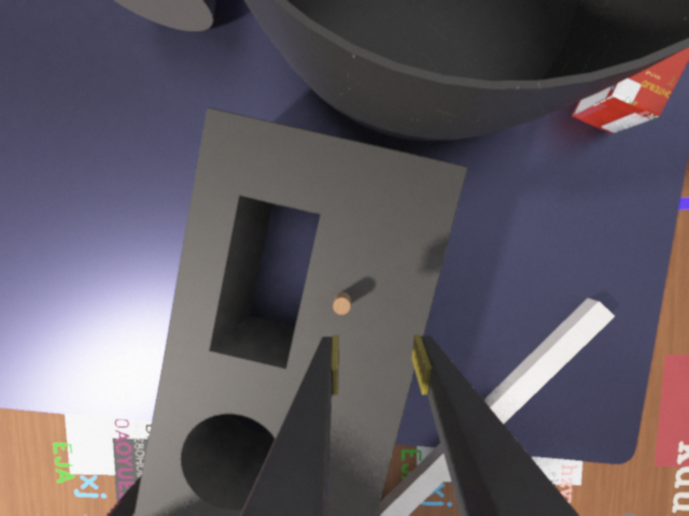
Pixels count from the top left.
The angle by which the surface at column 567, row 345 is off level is 0°.
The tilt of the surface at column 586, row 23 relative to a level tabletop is 74°.
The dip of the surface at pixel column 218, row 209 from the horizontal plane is 0°.
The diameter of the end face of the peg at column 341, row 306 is 0.3 inches.
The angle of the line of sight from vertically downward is 6°.
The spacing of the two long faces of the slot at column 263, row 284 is 1.4 inches.
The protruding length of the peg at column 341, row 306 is 0.4 inches.
